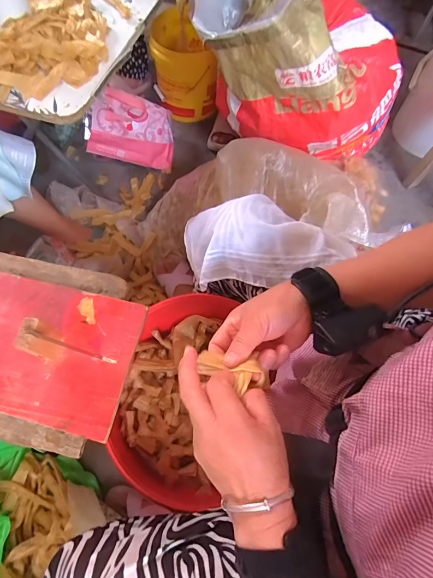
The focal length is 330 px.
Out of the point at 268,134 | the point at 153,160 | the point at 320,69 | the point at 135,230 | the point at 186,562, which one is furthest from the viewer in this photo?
the point at 153,160

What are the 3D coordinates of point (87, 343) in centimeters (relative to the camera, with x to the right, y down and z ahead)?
(-16.6, 6.9, 39.7)

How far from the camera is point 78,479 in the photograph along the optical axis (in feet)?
2.244

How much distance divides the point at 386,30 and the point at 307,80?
0.303 metres

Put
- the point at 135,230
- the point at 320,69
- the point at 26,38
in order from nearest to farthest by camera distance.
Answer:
the point at 26,38
the point at 320,69
the point at 135,230

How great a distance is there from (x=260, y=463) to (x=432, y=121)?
3.760ft

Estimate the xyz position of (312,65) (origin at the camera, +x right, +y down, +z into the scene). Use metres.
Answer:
(0.167, -0.409, 0.629)

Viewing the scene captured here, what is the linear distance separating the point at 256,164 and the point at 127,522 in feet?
2.120

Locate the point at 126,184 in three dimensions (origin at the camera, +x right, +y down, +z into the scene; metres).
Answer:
(-0.293, -0.331, 1.012)

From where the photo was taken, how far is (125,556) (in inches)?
13.20

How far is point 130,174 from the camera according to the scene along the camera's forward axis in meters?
1.030

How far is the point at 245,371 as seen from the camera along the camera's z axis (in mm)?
321

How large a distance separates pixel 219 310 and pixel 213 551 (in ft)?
1.067

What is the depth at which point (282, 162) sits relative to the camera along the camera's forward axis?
0.696m

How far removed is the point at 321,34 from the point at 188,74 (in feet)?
1.636

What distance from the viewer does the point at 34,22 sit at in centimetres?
50.4

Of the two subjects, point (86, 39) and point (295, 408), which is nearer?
point (295, 408)

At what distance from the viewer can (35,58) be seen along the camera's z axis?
0.497 meters

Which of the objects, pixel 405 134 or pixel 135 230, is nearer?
pixel 135 230

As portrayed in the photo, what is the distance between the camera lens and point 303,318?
36.1 centimetres

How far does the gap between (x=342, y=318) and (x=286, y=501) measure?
171mm

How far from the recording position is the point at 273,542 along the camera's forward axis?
10.31 inches

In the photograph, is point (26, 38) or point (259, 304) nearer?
point (259, 304)
